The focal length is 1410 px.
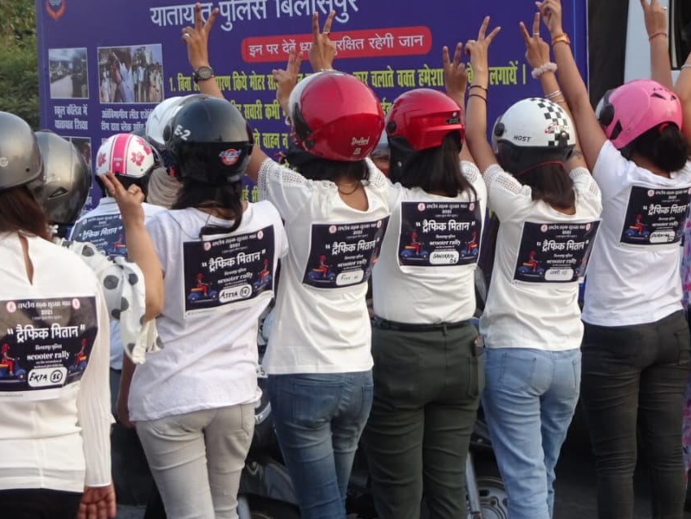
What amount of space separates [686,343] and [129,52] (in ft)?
18.2

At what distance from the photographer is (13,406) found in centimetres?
315

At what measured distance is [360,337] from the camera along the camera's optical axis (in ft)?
14.7

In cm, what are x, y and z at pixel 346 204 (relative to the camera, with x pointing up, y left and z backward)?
(17, 0, -440)

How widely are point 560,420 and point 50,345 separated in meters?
2.42

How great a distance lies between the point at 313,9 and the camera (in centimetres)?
802

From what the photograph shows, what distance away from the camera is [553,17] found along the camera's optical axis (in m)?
5.42

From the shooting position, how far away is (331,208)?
4355 mm

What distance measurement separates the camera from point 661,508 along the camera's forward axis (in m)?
5.29

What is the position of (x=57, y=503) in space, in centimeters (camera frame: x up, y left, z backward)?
(-55, 65, -321)

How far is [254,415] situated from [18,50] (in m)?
24.8

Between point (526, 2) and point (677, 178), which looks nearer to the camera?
point (677, 178)

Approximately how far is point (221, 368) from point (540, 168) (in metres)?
1.41

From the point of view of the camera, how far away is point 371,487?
17.0ft

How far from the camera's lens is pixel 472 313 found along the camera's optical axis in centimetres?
477

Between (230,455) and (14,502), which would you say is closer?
(14,502)

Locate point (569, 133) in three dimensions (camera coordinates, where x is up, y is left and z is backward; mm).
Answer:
(435, -771, -4852)

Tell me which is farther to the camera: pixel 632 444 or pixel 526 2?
pixel 526 2

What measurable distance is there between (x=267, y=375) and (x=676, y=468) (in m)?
1.77

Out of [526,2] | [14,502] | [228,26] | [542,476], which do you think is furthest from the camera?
[228,26]

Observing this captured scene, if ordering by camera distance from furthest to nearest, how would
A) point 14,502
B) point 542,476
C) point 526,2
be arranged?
point 526,2
point 542,476
point 14,502

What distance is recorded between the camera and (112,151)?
17.4 ft

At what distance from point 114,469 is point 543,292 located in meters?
1.76
